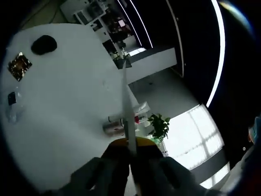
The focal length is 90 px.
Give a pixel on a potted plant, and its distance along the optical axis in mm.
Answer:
[158,126], 1049 mm

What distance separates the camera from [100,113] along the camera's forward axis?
331 mm

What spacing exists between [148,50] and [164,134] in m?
2.983

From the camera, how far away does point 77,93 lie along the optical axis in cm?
24.4

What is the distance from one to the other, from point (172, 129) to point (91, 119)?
258.0 cm

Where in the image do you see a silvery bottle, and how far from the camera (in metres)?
(114, 127), 0.286 metres

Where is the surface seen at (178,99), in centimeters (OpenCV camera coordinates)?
(163.9, 4.8, 272.0)

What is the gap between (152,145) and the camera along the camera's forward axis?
78 millimetres

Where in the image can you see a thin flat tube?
(125,102)

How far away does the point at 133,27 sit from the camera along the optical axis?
396.0cm

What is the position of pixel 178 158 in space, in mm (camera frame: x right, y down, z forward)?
(1259, 1651, 1660)

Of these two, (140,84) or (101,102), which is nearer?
(101,102)

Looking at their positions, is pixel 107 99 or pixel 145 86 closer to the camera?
pixel 107 99

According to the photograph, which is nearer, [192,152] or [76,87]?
[76,87]

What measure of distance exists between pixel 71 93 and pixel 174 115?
279.1cm

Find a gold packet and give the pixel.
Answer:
(19,65)

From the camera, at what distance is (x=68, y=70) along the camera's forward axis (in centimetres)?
22.3

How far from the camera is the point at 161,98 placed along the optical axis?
3.020 m

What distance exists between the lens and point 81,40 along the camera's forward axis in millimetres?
347

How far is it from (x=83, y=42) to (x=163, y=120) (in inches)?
47.26

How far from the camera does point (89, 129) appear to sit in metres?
0.231
